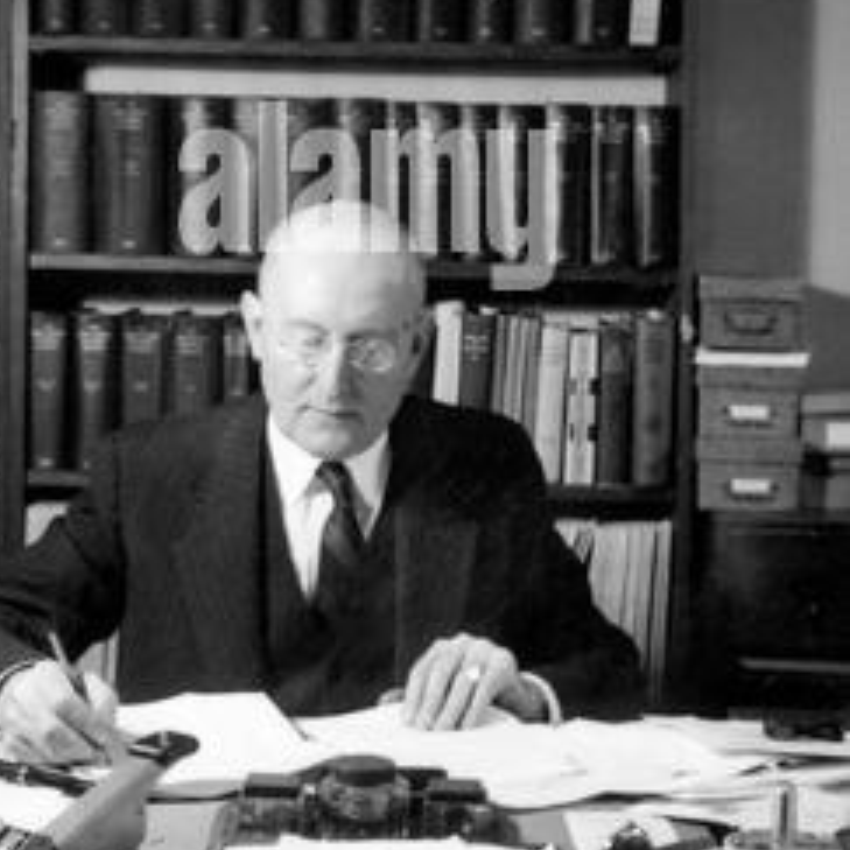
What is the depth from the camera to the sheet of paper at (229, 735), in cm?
175.2
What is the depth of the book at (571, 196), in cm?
319.7
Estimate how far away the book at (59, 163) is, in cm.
320.5
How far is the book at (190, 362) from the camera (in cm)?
321.9
